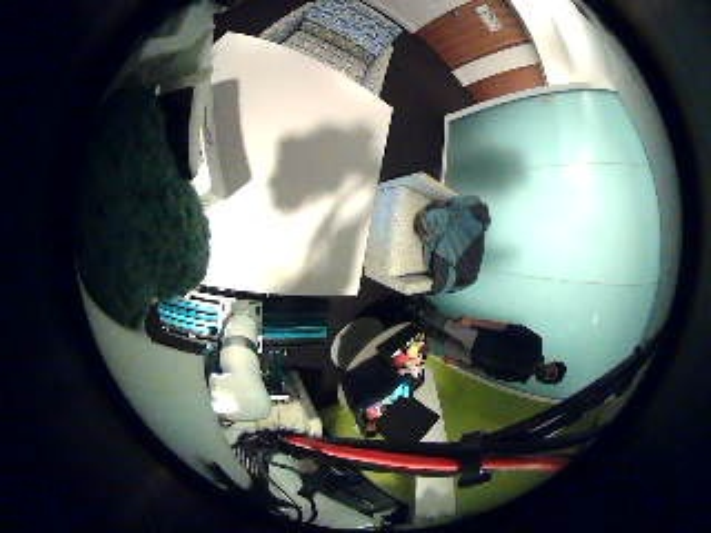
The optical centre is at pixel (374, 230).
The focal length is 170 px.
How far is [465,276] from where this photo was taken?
47.00 inches

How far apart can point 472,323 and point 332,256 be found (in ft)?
4.299

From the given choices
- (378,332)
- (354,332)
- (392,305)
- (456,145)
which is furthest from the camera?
(456,145)

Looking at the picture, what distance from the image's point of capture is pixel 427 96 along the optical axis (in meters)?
2.137

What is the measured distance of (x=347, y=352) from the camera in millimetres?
1362

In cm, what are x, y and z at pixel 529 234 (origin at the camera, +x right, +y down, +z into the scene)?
(150.8, 6.9, 126.7)

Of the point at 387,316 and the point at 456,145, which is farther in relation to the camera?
the point at 456,145

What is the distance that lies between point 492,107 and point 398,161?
164.5 cm

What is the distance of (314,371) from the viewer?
117.4 cm

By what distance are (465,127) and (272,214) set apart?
106.02 inches

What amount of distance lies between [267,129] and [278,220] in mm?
263

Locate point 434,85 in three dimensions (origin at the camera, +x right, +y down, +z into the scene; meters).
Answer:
(1.026, -2.515, 2.288)

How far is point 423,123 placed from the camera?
2.035 metres

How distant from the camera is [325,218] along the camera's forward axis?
498 millimetres

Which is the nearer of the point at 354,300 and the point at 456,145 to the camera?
the point at 354,300

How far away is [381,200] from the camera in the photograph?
133.4cm

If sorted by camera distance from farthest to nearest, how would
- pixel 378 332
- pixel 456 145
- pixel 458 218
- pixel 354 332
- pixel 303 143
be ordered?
pixel 456 145, pixel 378 332, pixel 354 332, pixel 458 218, pixel 303 143

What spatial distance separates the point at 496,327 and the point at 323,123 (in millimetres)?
1641

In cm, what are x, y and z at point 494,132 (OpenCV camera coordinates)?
(151.8, -122.7, 167.5)

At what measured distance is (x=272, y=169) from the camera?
0.396 m

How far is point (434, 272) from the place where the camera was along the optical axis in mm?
1174

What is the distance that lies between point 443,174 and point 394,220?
1570 millimetres

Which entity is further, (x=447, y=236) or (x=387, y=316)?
(x=387, y=316)
